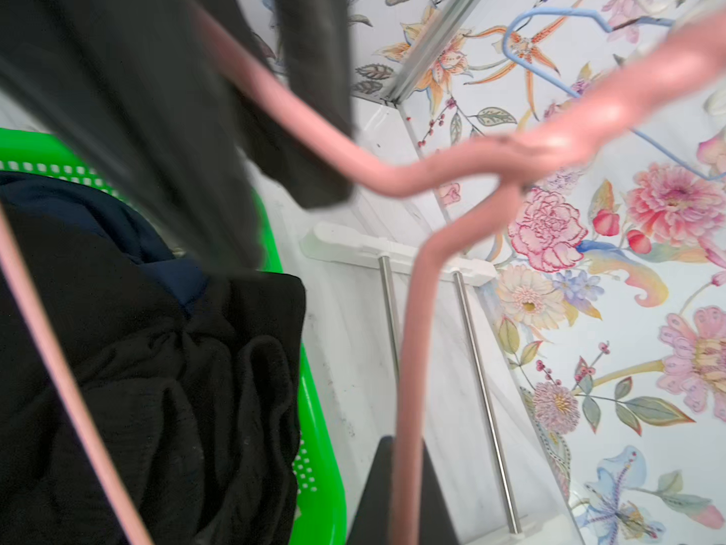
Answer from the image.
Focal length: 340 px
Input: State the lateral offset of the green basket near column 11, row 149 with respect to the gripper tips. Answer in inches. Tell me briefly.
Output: 11.3 inches to the left, approximately.
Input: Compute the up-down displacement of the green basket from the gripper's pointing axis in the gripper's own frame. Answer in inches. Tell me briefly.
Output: Go 1.9 inches up.
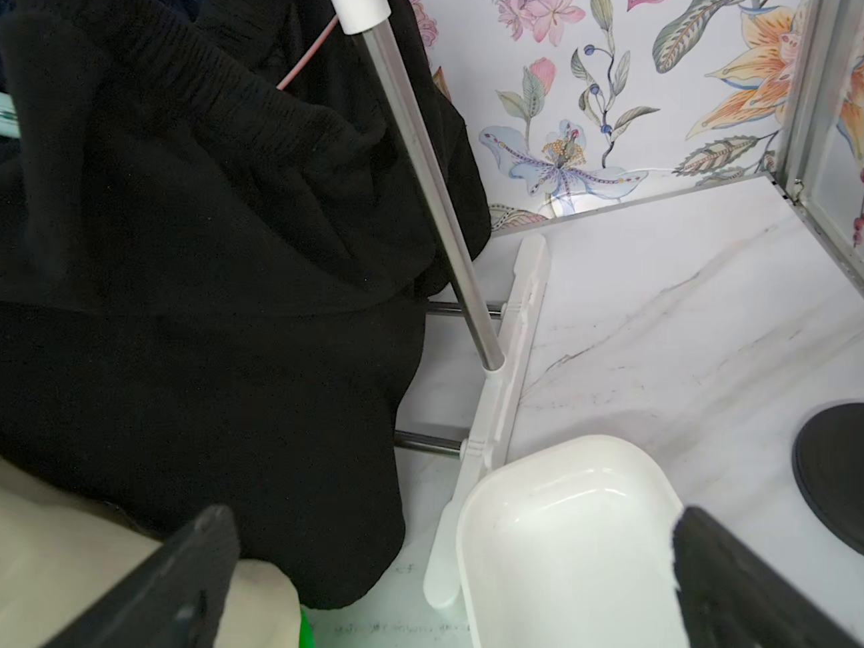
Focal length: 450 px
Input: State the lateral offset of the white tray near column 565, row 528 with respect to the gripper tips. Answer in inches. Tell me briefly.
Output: 3.7 inches to the right, approximately.
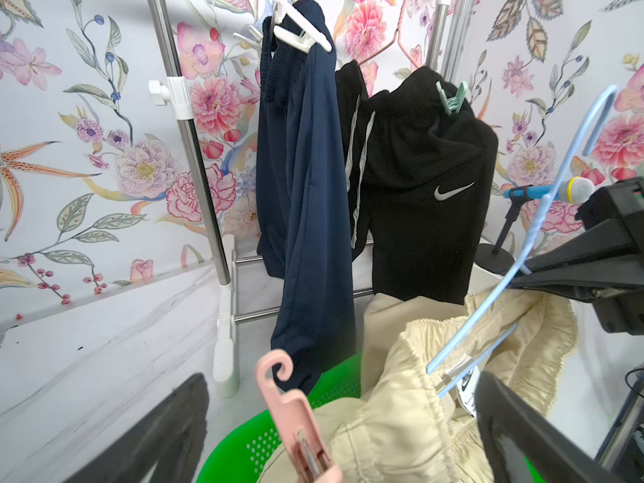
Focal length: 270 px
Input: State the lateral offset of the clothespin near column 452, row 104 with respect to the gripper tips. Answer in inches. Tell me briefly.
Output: 5.9 inches to the right, approximately.
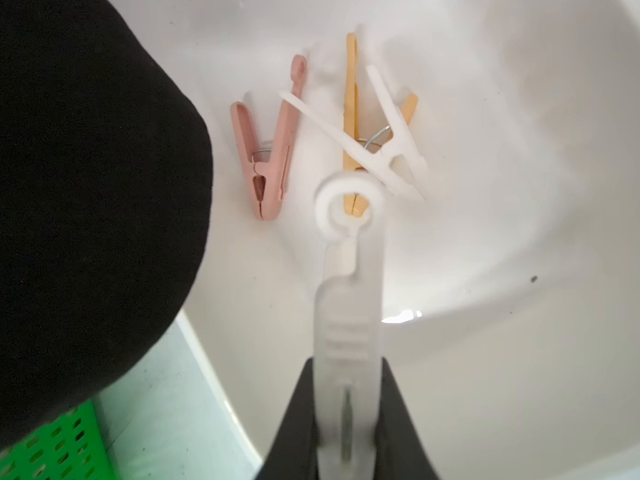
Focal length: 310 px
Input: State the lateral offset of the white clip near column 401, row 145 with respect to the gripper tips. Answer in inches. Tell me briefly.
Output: 1.0 inches to the right, approximately.
